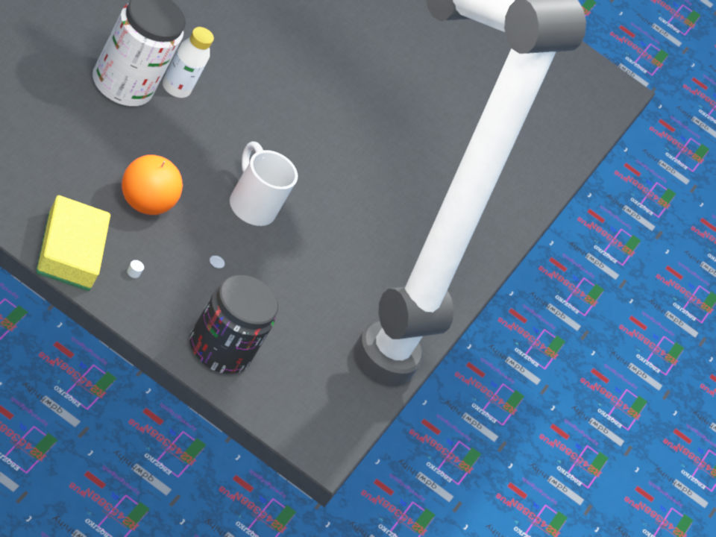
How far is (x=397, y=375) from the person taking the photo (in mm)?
3669

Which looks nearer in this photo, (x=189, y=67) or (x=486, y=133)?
(x=486, y=133)

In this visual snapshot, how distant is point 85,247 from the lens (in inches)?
140.79

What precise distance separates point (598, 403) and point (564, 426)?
0.11 m

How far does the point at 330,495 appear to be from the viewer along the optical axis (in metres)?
3.53

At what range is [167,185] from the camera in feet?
12.03

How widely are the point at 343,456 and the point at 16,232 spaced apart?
50.7 centimetres

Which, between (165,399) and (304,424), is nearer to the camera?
(304,424)

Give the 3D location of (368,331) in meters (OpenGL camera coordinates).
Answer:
(0.013, -0.083, -3.687)

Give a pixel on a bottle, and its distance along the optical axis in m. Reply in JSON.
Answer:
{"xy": [188, 63], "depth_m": 3.840}

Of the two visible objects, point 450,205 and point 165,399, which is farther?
point 165,399

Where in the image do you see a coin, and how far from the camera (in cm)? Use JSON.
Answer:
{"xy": [216, 262], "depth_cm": 370.4}

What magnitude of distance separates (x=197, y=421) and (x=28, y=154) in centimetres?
114.8

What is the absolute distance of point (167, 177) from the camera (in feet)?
12.04

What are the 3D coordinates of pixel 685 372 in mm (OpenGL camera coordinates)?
(621, -197, -5335)

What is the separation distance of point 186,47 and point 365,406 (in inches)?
22.42

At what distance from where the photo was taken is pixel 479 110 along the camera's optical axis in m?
4.13

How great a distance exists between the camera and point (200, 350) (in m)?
3.56

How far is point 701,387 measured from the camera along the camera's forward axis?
17.476 feet
